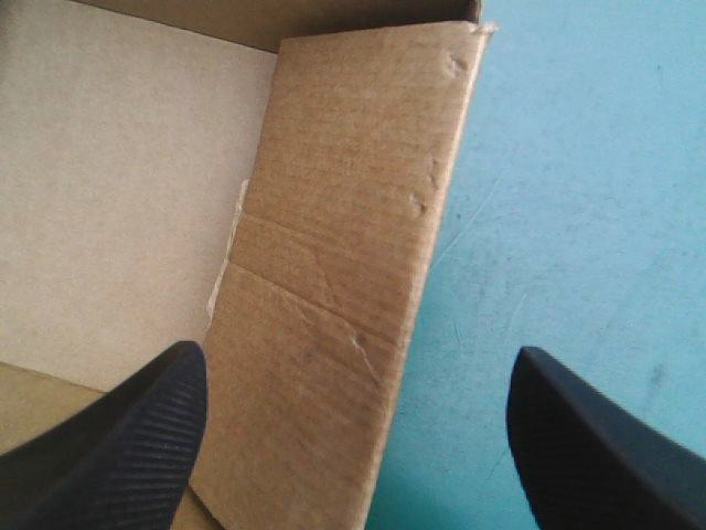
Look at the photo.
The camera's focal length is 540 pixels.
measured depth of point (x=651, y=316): 256 millimetres.
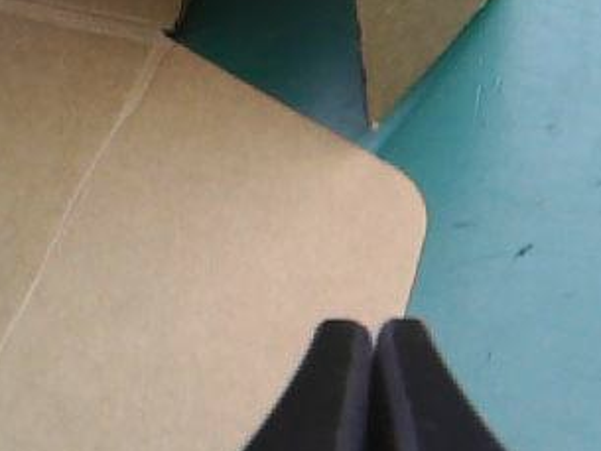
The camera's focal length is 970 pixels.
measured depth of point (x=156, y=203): 284 millimetres.
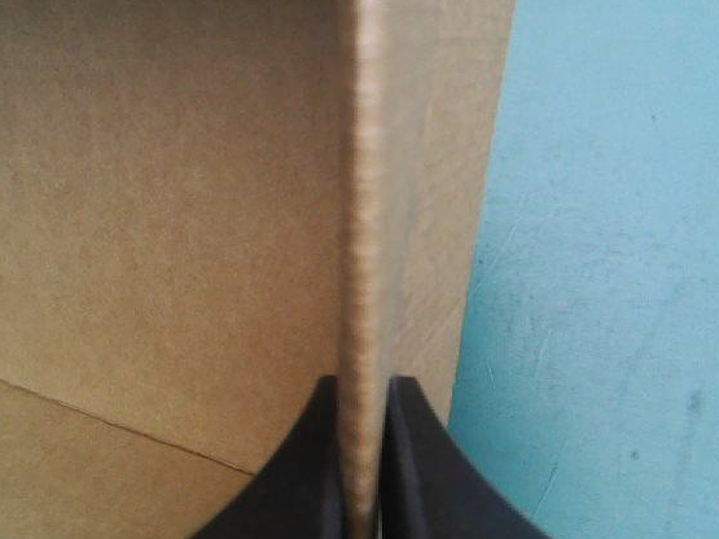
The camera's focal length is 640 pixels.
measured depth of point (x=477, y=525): 74 millimetres.
